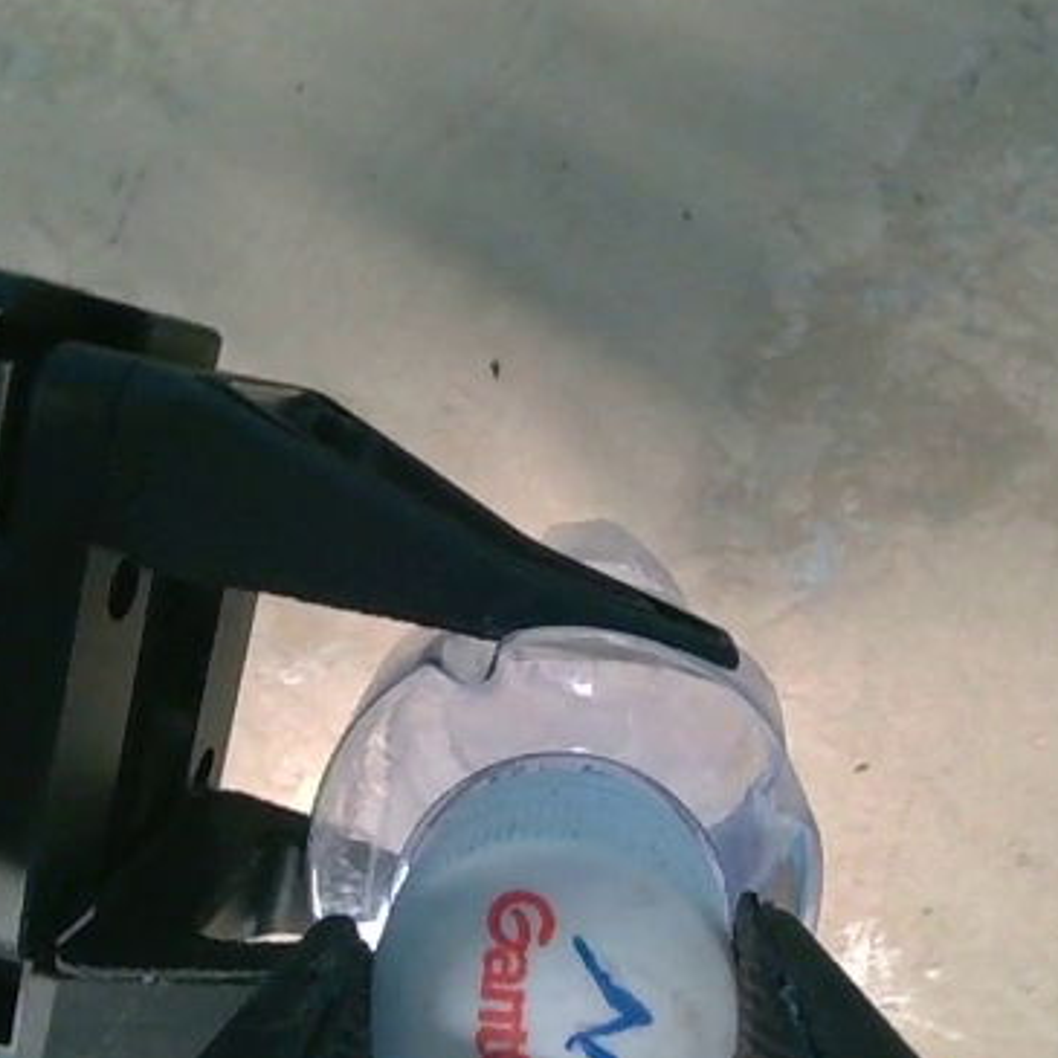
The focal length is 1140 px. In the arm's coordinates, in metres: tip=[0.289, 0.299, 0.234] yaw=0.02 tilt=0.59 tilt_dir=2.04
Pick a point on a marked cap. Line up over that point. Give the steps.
Marked cap: pixel (557, 1013)
Where the gripper would land: (794, 732)
Gap right in the picture ≈ 0.001 m
Gap up in the picture ≈ -0.001 m
Picture right, in the arm's axes = (cos(yaw), sin(yaw)) = (cos(0.02), sin(0.02)) = (1.000, 0.020)
Picture up, in the arm's axes = (-sin(yaw), cos(yaw)) = (-0.020, 1.000)
Move = gap right * picture right + gap up * picture up = 0.001 * (1.000, 0.020) + (-0.001) * (-0.020, 1.000) = (0.001, -0.001) m
New position = tip + move = (0.289, 0.299) + (0.001, -0.001) = (0.290, 0.298) m
Length of the move = sqrt(0.001^2 + (-0.001)^2) = 0.001 m
Already lined up (within 0.02 m)? 0.001 < 0.02, so yes
